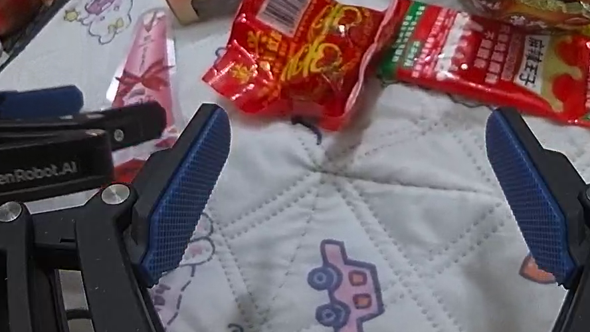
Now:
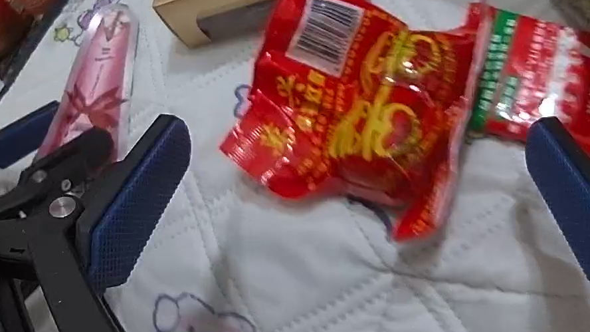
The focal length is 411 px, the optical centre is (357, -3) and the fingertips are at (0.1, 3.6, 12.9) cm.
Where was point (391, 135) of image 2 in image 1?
[322, 59]
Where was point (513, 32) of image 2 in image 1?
[422, 14]
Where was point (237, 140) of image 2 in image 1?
[215, 73]
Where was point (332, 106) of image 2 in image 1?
[285, 54]
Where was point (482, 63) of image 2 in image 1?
[395, 31]
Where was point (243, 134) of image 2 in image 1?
[220, 69]
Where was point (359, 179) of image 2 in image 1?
[299, 95]
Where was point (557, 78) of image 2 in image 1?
[451, 42]
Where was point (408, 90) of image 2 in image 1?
[337, 36]
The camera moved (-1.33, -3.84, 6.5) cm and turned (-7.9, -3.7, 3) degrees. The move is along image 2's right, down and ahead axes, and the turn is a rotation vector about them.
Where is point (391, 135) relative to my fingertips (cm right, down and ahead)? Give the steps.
In image 1: (322, 59)
Lens distortion: small
With the camera's turn undone = (322, 59) rotated by (7.9, 3.7, -3) degrees = (351, 3)
Parallax in y = 3 − 135 = -132 px
Pixels from centre = 3 − (-3) = 6 px
Depth = (focal length × move down − pixels from centre × move ahead) ÷ parallax = (411 × (-3.84) − 6 × 6.5) ÷ (-132) = (-1578.24 − 39) ÷ (-132) = -1617.24 ÷ (-132) = 12.3 cm
Right of the camera ≈ 1.1 cm
Down from the camera ≈ 4.3 cm
Offset = (right, down, depth) − fingertips = (1.1, 4.3, 12.3) − (0.1, 3.6, 12.9) = (1.0, 0.7, -0.6) cm
Between the fingers? yes
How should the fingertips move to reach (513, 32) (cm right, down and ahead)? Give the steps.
In image 1: (422, 14)
Lens distortion: small
With the camera's turn undone = (422, 14) rotated by (7.9, 3.7, -3) degrees = (449, -47)
Parallax in y = -47 − 32 = -79 px
Pixels from centre = -47 − (-3) = -44 px
Depth = (focal length × move down − pixels from centre × move ahead) ÷ parallax = (411 × (-3.84) − (-44) × 6.5) ÷ (-79) = (-1578.24 − (-286)) ÷ (-79) = -1292.24 ÷ (-79) = 16.4 cm
Right of the camera ≈ 6.5 cm
Down from the camera ≈ 1.5 cm
Offset = (right, down, depth) − fingertips = (6.5, 1.5, 16.4) − (0.1, 3.6, 12.9) = (6.4, -2.1, 3.5) cm
Between the fingers? no
